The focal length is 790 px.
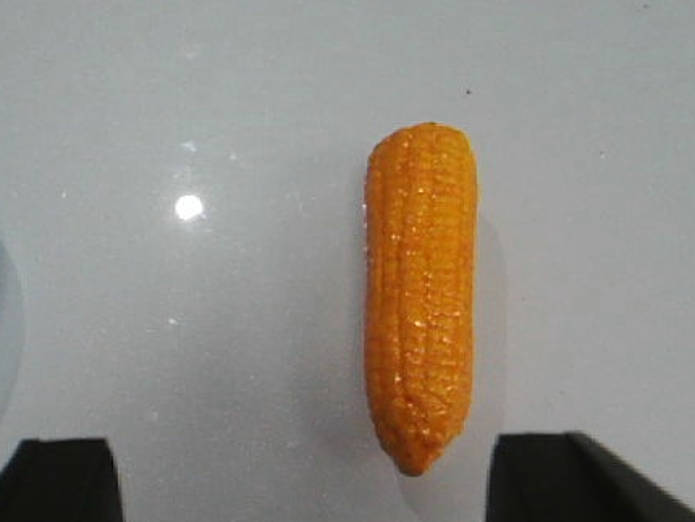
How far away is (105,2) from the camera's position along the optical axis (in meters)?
0.411

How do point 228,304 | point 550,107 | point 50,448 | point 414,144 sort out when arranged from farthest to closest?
1. point 550,107
2. point 228,304
3. point 414,144
4. point 50,448

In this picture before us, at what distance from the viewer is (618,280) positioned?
1.085 feet

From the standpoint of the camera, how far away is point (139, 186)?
36.0 centimetres

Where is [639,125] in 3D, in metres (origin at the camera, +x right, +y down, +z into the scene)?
(0.126, -0.059, 0.362)

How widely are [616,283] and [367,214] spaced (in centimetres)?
10.6

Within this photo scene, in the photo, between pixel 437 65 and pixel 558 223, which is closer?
pixel 558 223

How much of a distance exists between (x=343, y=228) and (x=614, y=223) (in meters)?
0.112

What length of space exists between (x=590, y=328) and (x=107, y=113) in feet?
0.785

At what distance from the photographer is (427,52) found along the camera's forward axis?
1.264 ft

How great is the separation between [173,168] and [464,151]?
5.33 inches

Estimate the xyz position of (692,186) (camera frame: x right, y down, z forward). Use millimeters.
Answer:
(143, -31, 348)

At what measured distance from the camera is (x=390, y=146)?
0.313 metres

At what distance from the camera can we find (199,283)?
0.338 m

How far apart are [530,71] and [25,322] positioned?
0.253m

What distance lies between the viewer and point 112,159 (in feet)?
1.206

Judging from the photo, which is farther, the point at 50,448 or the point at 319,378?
the point at 319,378

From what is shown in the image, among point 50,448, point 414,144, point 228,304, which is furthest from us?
point 228,304

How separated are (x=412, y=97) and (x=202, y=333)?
0.481 feet

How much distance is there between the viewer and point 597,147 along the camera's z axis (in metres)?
0.358

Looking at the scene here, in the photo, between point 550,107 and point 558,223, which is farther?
point 550,107

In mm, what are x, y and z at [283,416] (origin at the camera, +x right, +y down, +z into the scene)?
(-25, 61, 311)

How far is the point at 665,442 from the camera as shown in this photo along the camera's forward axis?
0.302m
